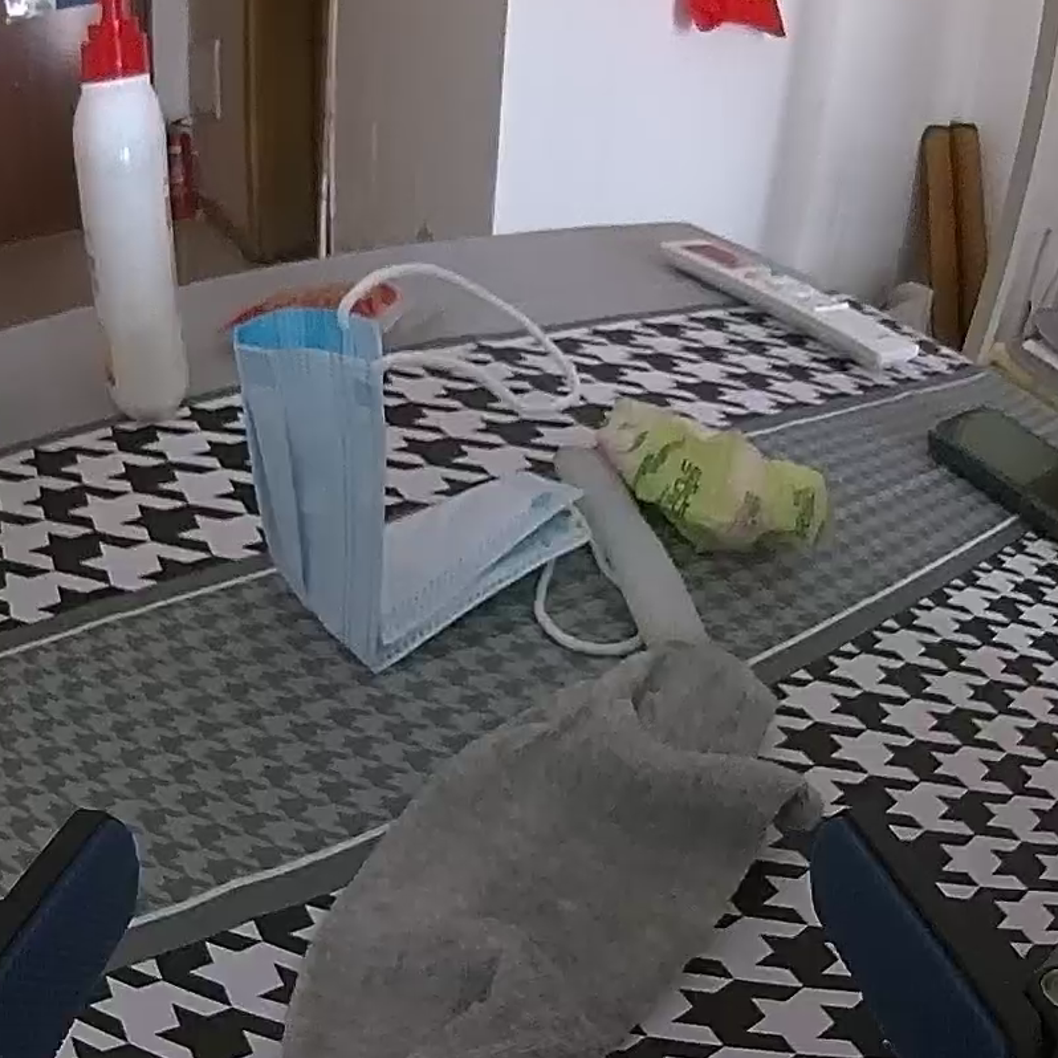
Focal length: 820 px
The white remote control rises 0.020 m from the table.
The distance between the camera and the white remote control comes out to 0.432 m.
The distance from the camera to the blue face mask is 0.183 m.
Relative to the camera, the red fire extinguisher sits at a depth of 3.081 m.
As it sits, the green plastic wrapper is 0.033 m tall.
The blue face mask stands 0.090 m high.
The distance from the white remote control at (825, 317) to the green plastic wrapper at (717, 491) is 0.247 m.
